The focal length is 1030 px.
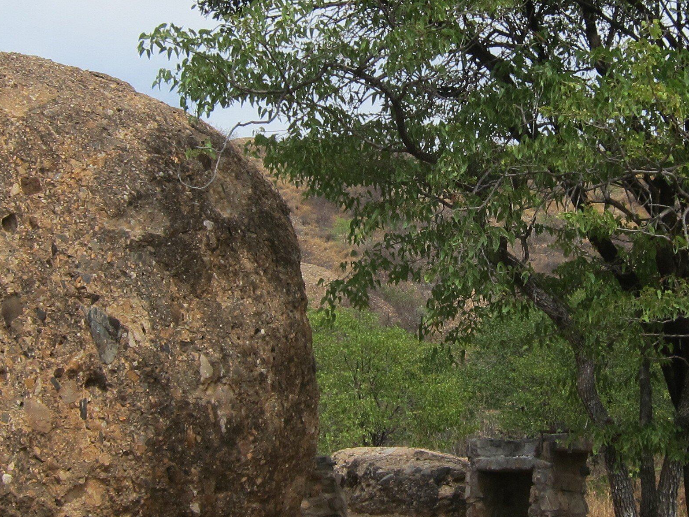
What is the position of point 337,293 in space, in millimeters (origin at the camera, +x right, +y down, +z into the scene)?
(-55, 323, 9614)

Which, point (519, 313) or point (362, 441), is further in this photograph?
point (362, 441)

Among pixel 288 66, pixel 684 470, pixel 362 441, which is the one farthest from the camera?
pixel 362 441

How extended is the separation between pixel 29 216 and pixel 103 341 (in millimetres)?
1169

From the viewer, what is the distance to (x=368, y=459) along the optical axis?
668 inches

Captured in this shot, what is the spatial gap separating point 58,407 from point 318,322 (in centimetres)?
1286

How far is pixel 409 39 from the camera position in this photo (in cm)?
738

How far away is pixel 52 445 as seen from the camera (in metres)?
8.27

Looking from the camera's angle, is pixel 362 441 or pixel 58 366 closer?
pixel 58 366

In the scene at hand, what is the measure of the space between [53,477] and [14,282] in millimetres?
1544

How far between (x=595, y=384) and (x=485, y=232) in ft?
9.16

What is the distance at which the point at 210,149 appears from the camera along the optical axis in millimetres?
9272

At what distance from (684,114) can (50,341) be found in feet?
16.8

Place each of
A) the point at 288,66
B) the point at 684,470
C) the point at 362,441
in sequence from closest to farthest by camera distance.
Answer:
the point at 288,66 → the point at 684,470 → the point at 362,441

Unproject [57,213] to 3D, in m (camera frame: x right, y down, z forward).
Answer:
(-2.29, -0.36, 8.62)

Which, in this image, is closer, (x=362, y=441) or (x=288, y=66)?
(x=288, y=66)

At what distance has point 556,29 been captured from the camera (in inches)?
364

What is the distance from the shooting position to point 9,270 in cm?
844

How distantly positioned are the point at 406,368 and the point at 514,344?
9.65ft

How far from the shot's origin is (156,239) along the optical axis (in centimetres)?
883

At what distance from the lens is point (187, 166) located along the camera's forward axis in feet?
30.6

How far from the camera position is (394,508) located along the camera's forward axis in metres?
16.5

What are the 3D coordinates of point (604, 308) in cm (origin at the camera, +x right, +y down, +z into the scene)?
(193, 37, 754)
